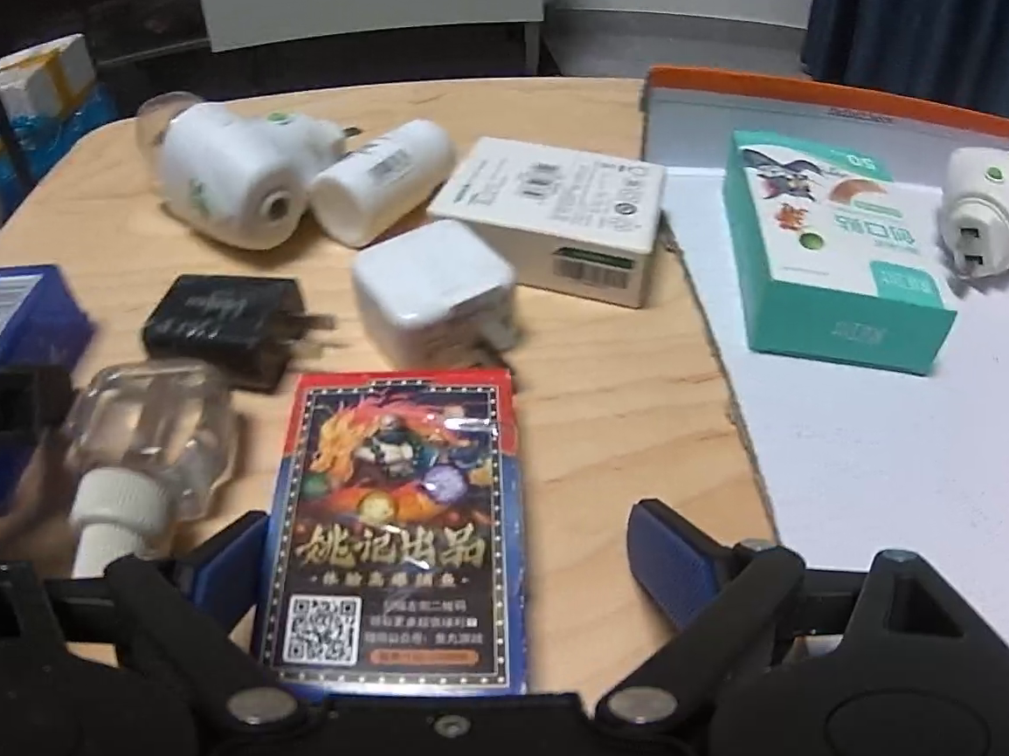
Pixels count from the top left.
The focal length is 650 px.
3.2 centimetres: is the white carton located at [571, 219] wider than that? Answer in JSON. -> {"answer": true}
